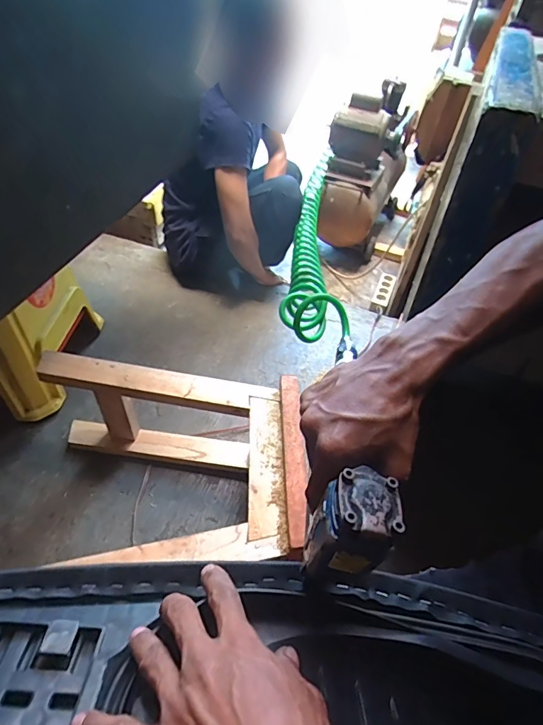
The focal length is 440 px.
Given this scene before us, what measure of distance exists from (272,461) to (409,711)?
0.380 m

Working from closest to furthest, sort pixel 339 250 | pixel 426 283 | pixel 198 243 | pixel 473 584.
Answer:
pixel 473 584, pixel 426 283, pixel 198 243, pixel 339 250

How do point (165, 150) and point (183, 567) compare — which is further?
point (165, 150)

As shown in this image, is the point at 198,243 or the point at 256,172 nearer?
the point at 198,243

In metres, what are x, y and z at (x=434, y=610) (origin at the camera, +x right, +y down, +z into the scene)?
(0.138, 0.211, 0.375)

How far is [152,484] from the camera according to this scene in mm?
891

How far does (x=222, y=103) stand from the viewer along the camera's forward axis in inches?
40.48

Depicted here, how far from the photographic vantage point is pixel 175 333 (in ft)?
3.847

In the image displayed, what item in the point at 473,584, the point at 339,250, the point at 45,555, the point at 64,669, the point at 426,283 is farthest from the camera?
the point at 339,250

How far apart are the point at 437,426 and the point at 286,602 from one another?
309 mm

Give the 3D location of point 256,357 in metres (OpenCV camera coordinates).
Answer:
(-0.040, -0.014, 1.157)

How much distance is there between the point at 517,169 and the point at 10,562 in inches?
37.40

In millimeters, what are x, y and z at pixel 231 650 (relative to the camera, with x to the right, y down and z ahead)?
(-24, 170, 259)

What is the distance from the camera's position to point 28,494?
861 mm

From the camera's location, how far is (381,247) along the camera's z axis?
1.768m

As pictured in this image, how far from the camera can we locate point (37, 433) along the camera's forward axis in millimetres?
968

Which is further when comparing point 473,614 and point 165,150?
point 165,150

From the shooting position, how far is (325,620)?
1.133 feet

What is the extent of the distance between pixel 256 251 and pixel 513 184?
81.4 centimetres

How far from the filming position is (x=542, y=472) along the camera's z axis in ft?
1.700

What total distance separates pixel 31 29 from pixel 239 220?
637mm

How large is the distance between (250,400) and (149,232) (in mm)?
954

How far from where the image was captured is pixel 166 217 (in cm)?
127.5
